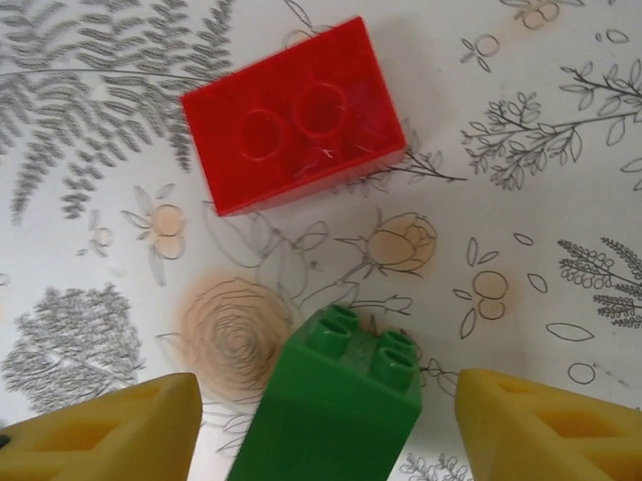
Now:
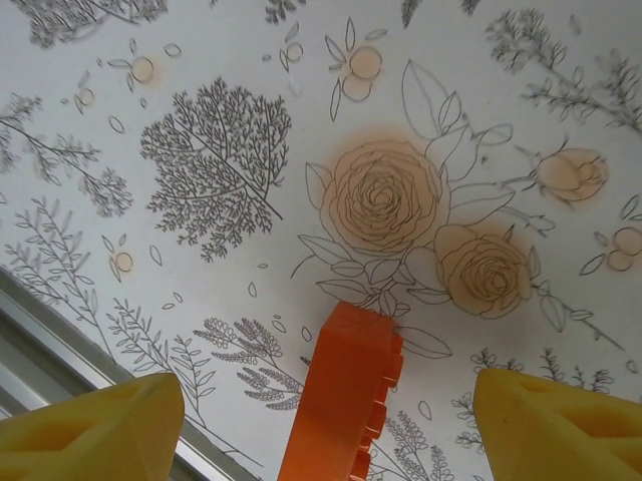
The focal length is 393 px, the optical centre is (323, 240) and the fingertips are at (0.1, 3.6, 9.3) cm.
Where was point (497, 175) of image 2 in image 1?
[333, 274]
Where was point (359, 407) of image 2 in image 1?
out of view
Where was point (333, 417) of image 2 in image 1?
out of view
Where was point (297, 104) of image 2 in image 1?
[126, 283]
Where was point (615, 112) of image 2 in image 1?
[409, 169]
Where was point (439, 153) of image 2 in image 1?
[270, 276]
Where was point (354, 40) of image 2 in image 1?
[151, 204]
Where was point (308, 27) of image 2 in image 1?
[106, 209]
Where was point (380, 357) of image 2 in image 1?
out of view
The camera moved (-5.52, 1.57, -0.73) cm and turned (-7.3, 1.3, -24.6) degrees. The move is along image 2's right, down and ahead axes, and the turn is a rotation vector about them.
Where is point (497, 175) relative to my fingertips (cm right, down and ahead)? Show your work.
In image 1: (333, 274)
Lens distortion: small
Corrected for the turn = (333, 274) rotated by (7.3, -1.3, 24.6) degrees = (320, 225)
Parallax in x = 320 - 497 = -177 px
Pixels from centre = 320 - 323 = -3 px
Depth = (focal length * move right - pixels from centre * move ahead) / parallax = (393 * (-5.52) - (-3) * (-0.73)) / (-177) = (-2169.36 - 2.19) / (-177) = -2171.55 / (-177) = 12.3 cm
Right of the camera = (x - centre x) * depth / focal length = (497 - 323) * 12.3 / 393 = 5.4 cm
Down from the camera = (y - centre y) * depth / focal length = (175 - 240) * 12.3 / 393 = -2.0 cm
From the fingertips = (right, down, depth) - fingertips = (5.4, -2.0, 12.3) - (0.1, 3.6, 9.3) = (5.3, -5.6, 3.0) cm
Between the fingers? no
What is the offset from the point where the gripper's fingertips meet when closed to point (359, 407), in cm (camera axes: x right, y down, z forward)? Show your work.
In image 1: out of view, so can't triangulate
Depth by eye ~ 10.2 cm
Right of the camera = (x - centre x) * depth / focal length = (359 - 323) * 10.2 / 393 = 0.9 cm
Down from the camera = (y - centre y) * depth / focal length = (407 - 240) * 10.2 / 393 = 4.3 cm
From the fingertips = (right, down, depth) - fingertips = (0.9, 4.3, 10.2) - (0.1, 3.6, 9.3) = (0.8, 0.7, 0.9) cm
Between the fingers? maybe
